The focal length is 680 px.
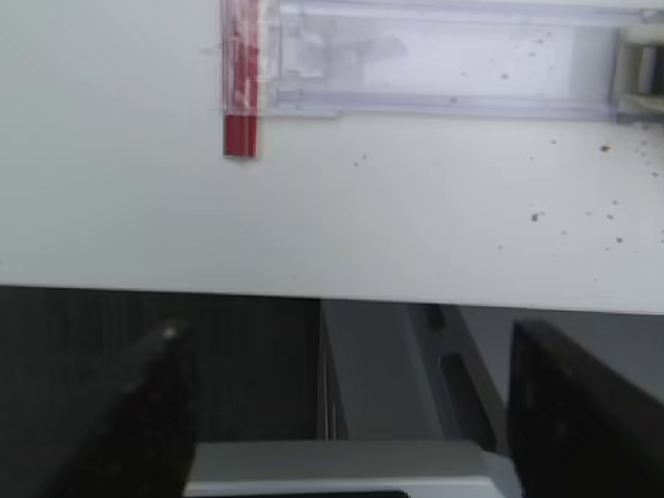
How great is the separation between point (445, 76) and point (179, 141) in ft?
0.29

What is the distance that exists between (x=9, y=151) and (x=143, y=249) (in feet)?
0.17

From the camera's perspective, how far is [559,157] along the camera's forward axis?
0.731ft

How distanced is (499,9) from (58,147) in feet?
0.48

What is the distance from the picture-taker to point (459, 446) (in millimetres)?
244

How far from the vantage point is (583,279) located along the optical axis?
23.6 cm

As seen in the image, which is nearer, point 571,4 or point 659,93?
point 659,93

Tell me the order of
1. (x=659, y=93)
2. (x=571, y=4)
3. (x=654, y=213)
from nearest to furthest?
(x=659, y=93) → (x=571, y=4) → (x=654, y=213)

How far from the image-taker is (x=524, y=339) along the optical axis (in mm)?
110

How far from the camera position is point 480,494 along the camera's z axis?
227 millimetres

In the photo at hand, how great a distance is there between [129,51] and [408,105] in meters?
0.09

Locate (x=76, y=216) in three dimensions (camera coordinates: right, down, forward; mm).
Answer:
(-84, -11, 228)

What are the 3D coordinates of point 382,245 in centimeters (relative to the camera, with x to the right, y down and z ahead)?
(1.7, -0.1, 23.2)

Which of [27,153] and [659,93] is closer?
[659,93]

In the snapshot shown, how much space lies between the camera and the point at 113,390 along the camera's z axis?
9.3cm

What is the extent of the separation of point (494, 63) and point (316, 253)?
8.5cm

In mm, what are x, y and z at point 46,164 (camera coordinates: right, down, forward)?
(-92, -27, 223)

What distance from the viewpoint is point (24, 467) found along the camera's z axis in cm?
7.5

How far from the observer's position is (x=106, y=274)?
23.4 cm

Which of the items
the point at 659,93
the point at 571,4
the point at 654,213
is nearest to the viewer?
the point at 659,93

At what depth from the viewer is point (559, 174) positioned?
22.5cm
